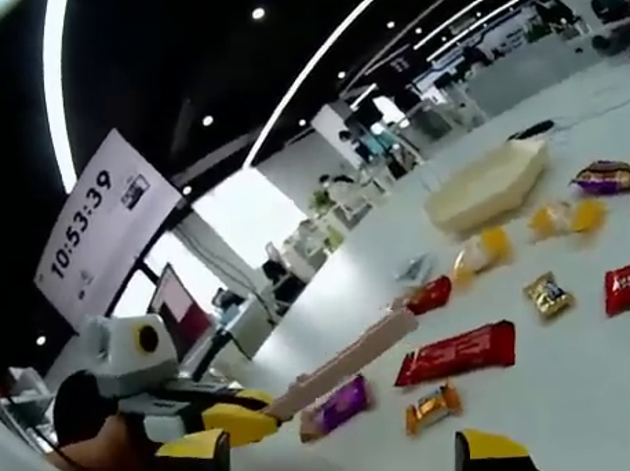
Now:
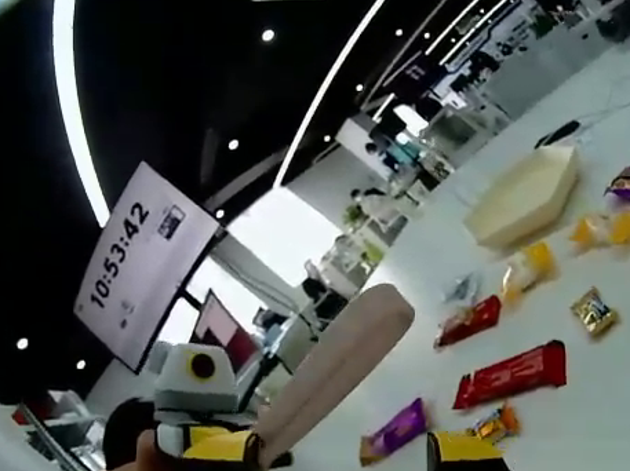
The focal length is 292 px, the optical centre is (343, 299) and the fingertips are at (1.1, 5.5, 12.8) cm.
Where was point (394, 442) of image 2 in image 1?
[335, 418]
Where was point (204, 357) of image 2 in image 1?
[150, 329]
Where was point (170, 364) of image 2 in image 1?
[119, 336]
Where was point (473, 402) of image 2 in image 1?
[416, 380]
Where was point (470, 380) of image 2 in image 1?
[414, 358]
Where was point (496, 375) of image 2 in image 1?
[440, 352]
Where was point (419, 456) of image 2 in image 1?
[361, 434]
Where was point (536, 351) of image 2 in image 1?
[484, 330]
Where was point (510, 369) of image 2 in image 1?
[455, 347]
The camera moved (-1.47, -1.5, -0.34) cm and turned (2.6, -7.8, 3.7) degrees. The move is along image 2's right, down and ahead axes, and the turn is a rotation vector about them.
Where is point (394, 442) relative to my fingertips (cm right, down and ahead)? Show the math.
Match in image 1: (335, 418)
Lens distortion: too large to triangulate
Depth: about 24.2 cm
Right of the camera: about 4.7 cm
Down from the camera: about 13.2 cm
Offset = (right, down, depth) - fingertips = (4.7, 13.2, 24.2) - (1.1, 5.5, 12.8) = (3.6, 7.7, 11.4) cm
If I closed now, would that point be between the fingertips? no
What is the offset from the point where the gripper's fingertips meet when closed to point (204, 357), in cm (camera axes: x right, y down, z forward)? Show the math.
Match in image 1: (150, 329)
Lens distortion: too large to triangulate
Depth: about 23.8 cm
Right of the camera: about -12.5 cm
Down from the camera: about 5.2 cm
Offset = (right, down, depth) - fingertips = (-12.5, 5.2, 23.8) - (1.1, 5.5, 12.8) = (-13.6, -0.3, 11.0) cm
If I closed now, would that point be between the fingertips? no
